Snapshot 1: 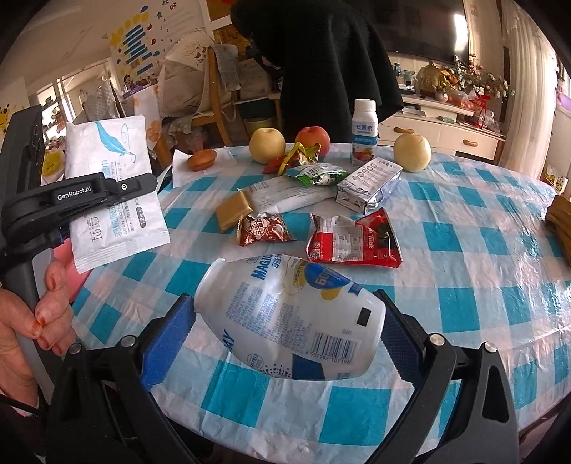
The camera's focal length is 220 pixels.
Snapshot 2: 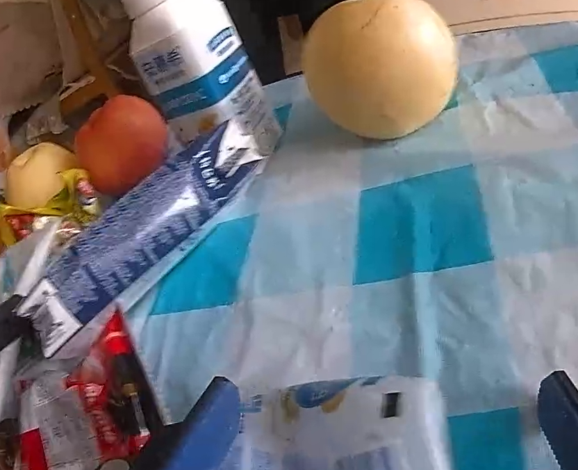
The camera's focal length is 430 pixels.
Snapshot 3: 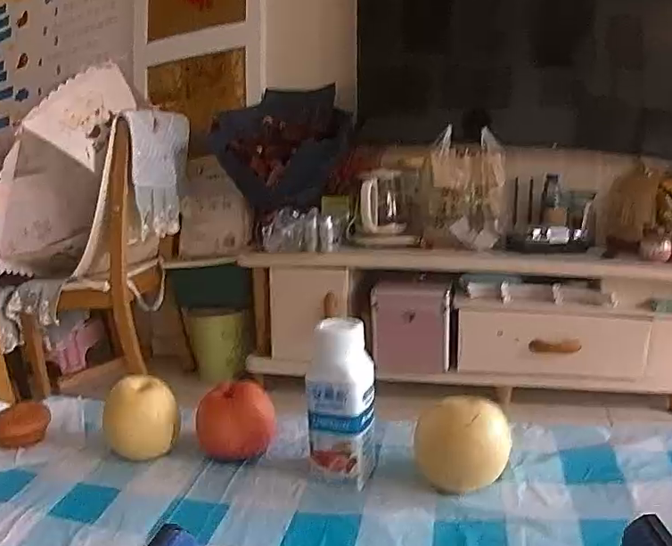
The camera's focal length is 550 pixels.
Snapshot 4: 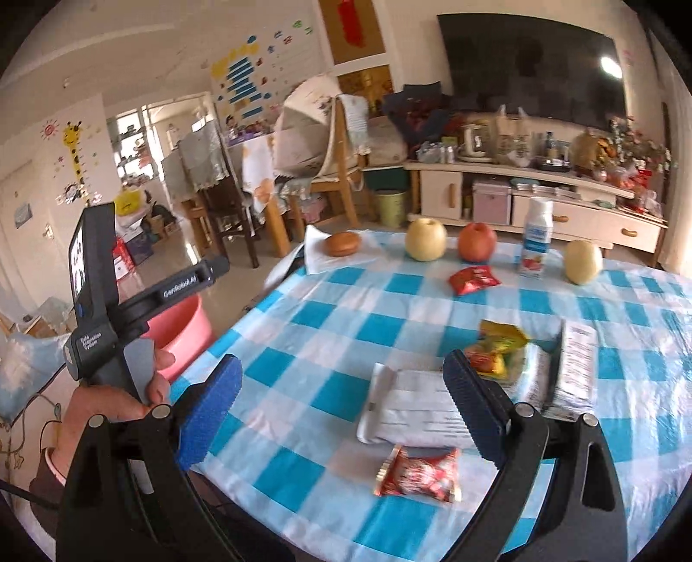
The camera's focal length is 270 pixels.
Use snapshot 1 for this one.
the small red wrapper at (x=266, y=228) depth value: 27.6 cm
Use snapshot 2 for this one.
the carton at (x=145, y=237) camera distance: 19.0 cm
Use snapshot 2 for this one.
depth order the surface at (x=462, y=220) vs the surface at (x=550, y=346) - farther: the surface at (x=462, y=220)
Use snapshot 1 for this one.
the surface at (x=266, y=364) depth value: 8.5 cm
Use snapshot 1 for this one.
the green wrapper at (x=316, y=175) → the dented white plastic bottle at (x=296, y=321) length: 27.0 cm
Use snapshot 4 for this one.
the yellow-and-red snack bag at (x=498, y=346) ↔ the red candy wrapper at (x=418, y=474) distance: 15.3 cm
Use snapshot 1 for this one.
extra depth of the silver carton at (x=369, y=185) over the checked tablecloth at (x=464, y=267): 9.6 cm
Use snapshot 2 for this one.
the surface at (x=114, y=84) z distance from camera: 127.0 cm
